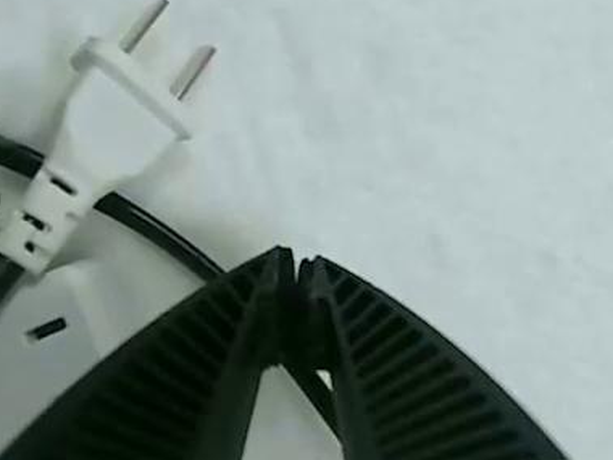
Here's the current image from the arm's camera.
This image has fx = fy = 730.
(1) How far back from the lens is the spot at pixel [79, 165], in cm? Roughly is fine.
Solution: Roughly 12 cm.
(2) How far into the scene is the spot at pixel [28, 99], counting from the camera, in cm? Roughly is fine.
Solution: Depth: 14 cm.
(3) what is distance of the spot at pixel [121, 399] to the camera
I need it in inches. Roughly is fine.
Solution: The camera is 4 in from the spot at pixel [121, 399].
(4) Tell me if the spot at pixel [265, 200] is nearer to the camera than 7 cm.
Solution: No
